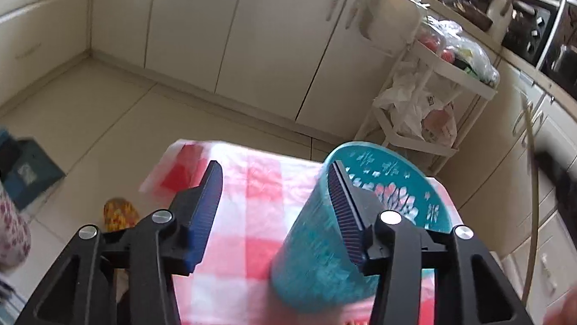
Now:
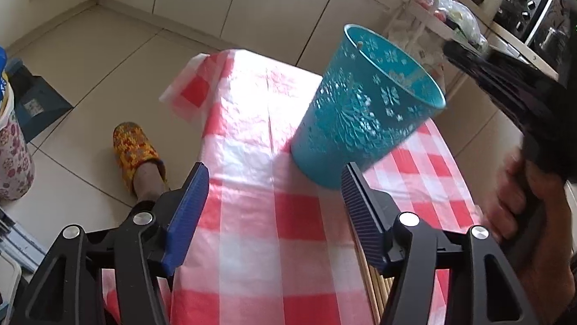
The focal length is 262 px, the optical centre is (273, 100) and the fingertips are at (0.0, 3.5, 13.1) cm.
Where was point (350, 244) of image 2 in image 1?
out of view
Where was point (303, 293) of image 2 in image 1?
out of view
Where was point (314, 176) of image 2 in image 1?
[295, 304]
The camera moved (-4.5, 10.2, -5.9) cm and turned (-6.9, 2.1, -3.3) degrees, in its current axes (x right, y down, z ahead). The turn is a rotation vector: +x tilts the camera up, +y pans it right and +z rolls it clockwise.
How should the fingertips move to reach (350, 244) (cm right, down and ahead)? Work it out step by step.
Match in image 1: out of view, so can't triangulate
Estimated depth ≈ 24.5 cm
Right of the camera ≈ 8.4 cm
Down from the camera ≈ 15.7 cm
Offset = (right, down, depth) - fingertips = (8.4, 15.7, 24.5) - (0.0, 3.5, 13.1) = (8.4, 12.2, 11.4) cm
Between the fingers? no
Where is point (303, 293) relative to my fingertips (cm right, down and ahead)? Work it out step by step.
Match in image 1: out of view, so can't triangulate
Estimated depth ≈ 18.6 cm
Right of the camera ≈ 2.7 cm
Down from the camera ≈ 17.2 cm
Offset = (right, down, depth) - fingertips = (2.7, 17.2, 18.6) - (0.0, 3.5, 13.1) = (2.7, 13.7, 5.5) cm
Between the fingers? no
